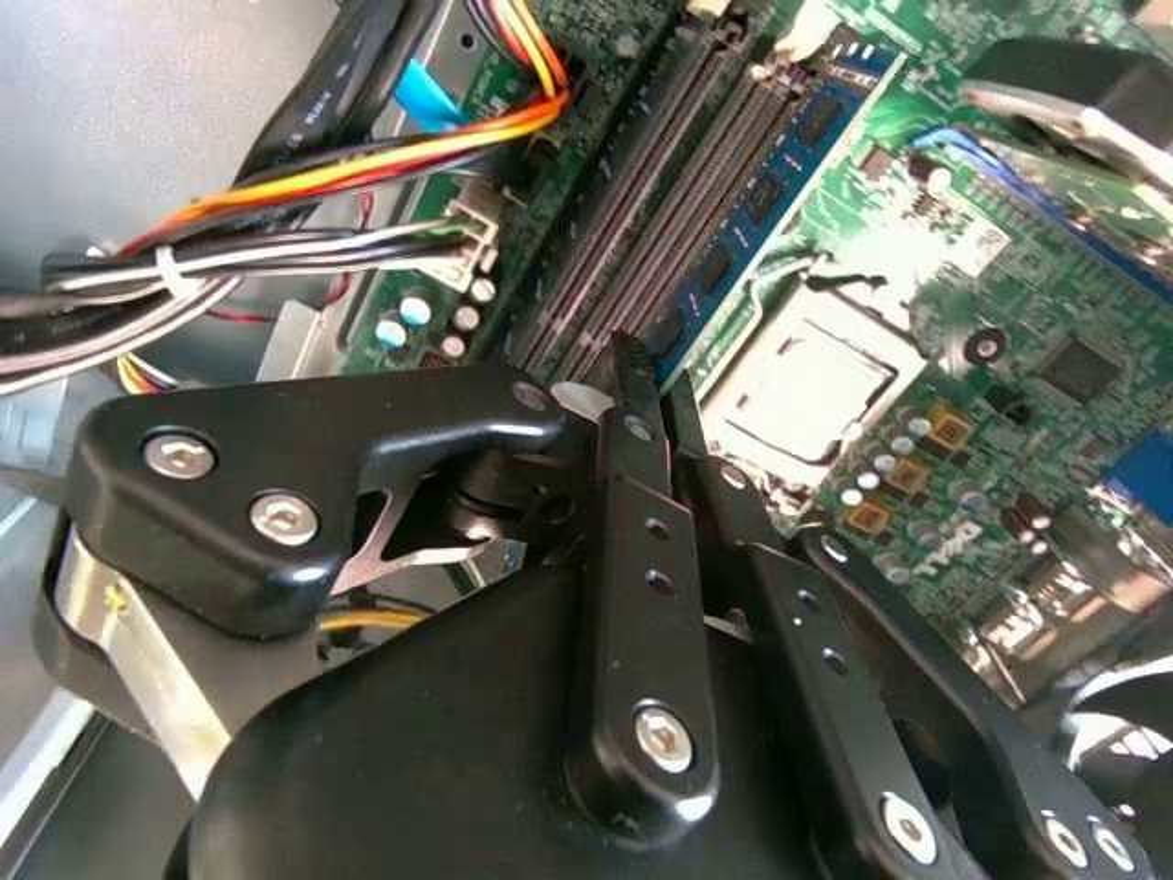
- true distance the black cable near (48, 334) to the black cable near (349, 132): 3 inches.
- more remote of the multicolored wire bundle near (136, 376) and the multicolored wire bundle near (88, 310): The multicolored wire bundle near (136, 376).
